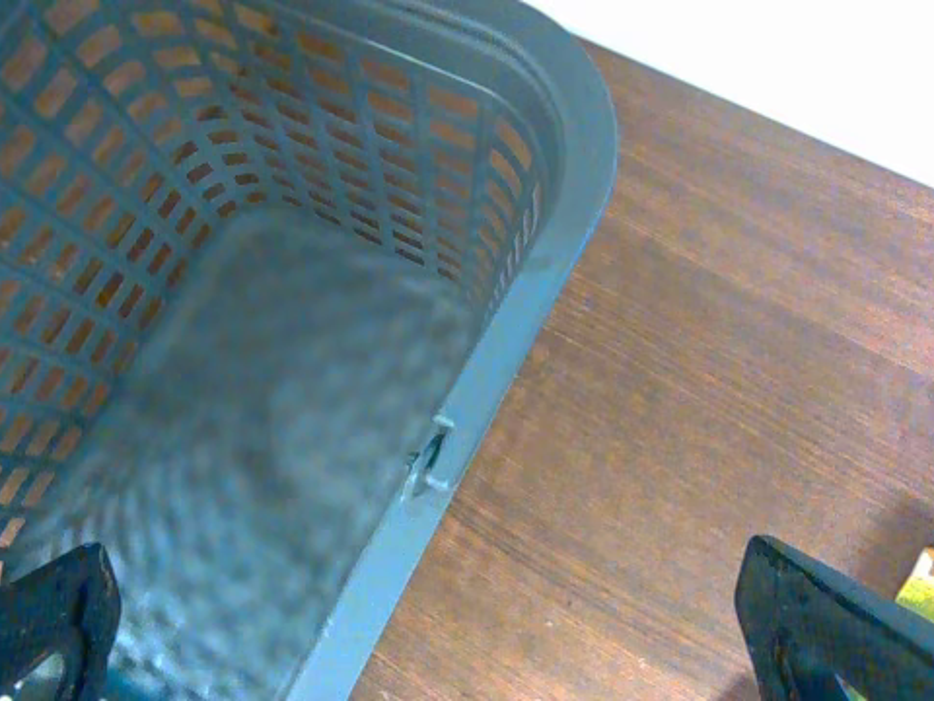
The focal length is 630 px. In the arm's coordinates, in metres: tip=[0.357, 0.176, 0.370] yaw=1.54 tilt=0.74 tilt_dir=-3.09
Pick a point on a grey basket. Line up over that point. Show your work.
Grey basket: at (203, 221)
Going straight down, the gripper lands at: (471, 541)
Error right in the image ≈ -0.199 m
Error up in the image ≈ 0.233 m
Image right, in the arm's axes = (cos(yaw), sin(yaw)) = (cos(1.54), sin(1.54)) = (0.031, 1.000)
Image up, in the arm's axes = (-sin(yaw), cos(yaw)) = (-1.000, 0.031)
Move = error right · image right + error up · image up = -0.199 · (0.031, 1.000) + 0.233 · (-1.000, 0.031) = (-0.239, -0.192) m
Goal = tip + move = (0.357, 0.176) + (-0.239, -0.192) = (0.118, -0.016) m
Distance to move = √((-0.239)² + (-0.192)²) = 0.307 m
Lined up to begin with (within 0.02 m)? 0.307 ≥ 0.02, so no
